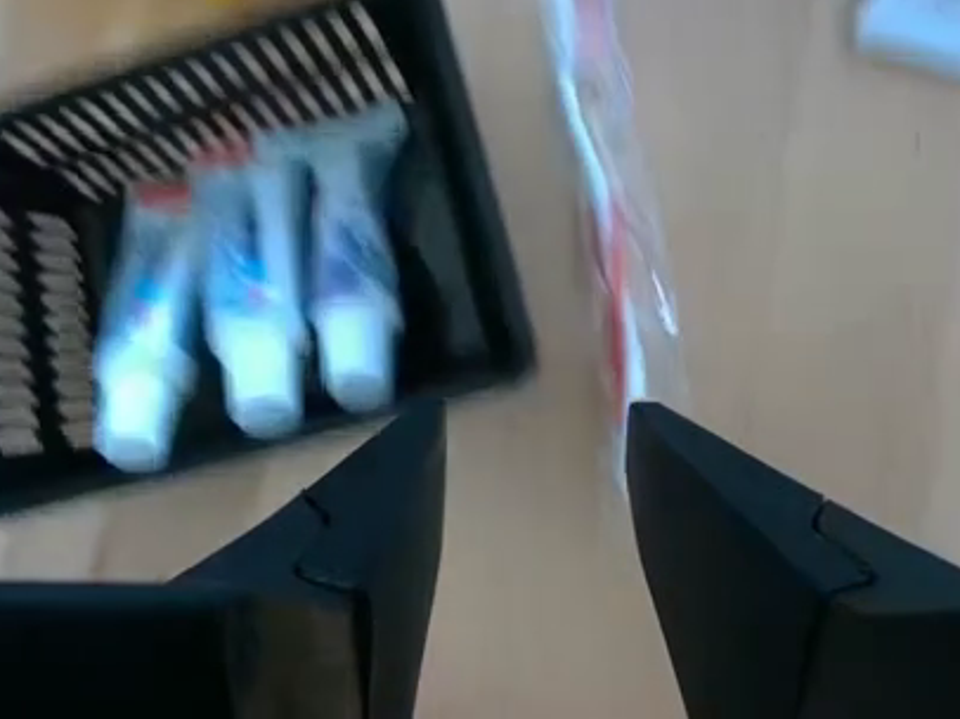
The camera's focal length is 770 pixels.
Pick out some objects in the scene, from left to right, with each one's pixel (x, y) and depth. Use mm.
toothpaste tube: [145, 372]; 194 mm
toothpaste tube: [251, 292]; 199 mm
toothpaste tube: [355, 311]; 191 mm

